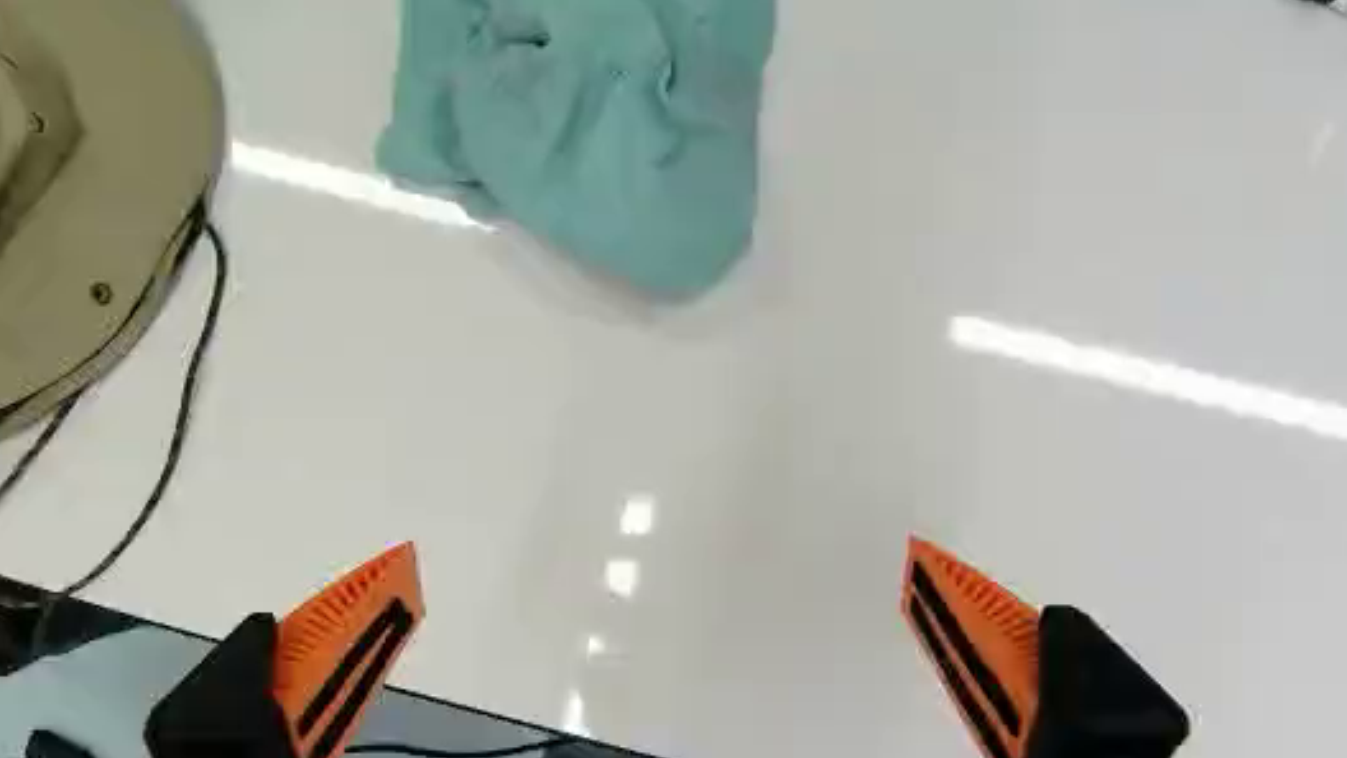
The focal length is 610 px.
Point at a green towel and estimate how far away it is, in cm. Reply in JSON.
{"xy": [582, 54], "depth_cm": 31.0}
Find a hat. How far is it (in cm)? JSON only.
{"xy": [36, 154], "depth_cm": 32.7}
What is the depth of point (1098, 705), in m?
0.10
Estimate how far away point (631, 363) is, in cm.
33.6
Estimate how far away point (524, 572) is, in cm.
31.9
